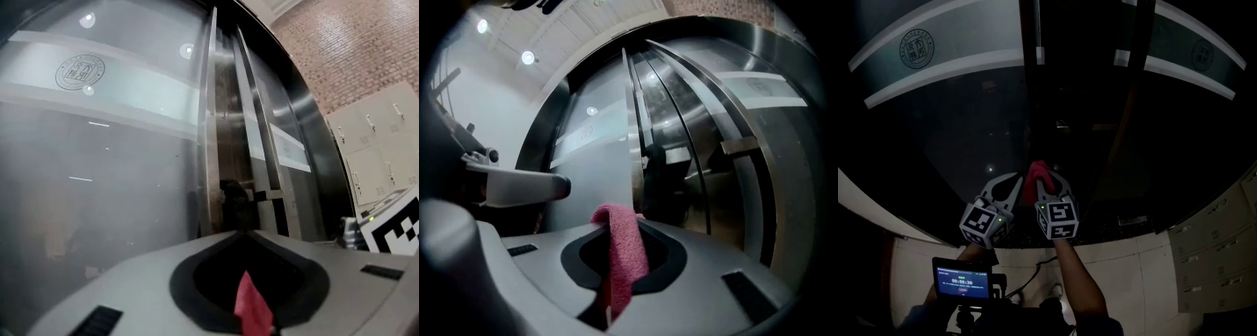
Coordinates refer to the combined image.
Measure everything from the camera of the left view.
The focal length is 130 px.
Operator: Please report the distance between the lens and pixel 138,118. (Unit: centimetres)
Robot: 28.3 centimetres
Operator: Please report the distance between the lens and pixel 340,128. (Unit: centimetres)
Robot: 78.6 centimetres
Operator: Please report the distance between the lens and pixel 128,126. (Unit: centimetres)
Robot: 26.8 centimetres
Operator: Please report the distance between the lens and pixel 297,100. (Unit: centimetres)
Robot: 99.6 centimetres
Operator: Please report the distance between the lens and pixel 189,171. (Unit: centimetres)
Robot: 30.7 centimetres
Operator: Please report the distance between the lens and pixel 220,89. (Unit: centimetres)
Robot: 47.1 centimetres
